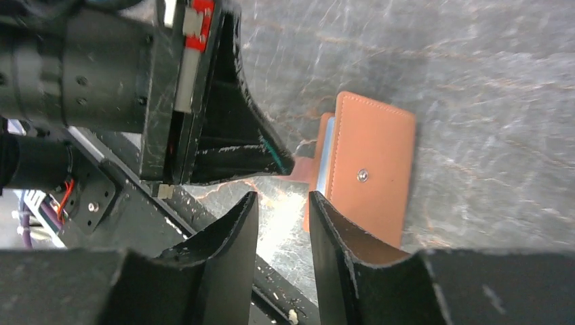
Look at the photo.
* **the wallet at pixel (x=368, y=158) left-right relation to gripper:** right
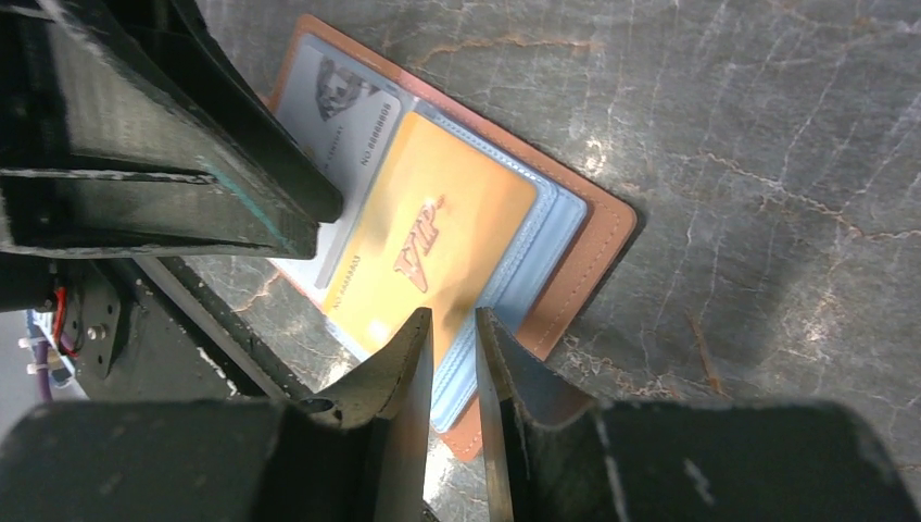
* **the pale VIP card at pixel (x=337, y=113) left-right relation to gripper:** left
